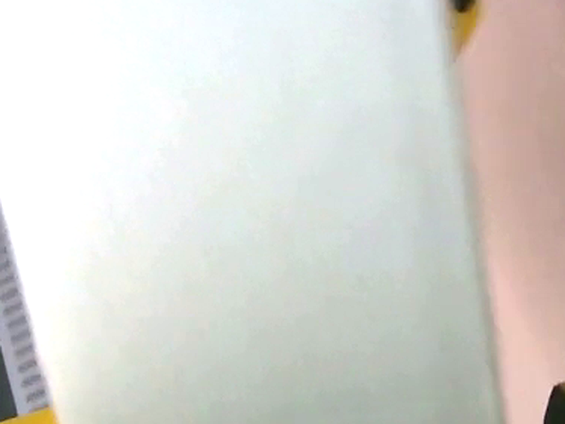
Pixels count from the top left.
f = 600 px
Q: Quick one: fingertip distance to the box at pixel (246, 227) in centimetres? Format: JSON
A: {"estimate_cm": 5.3}
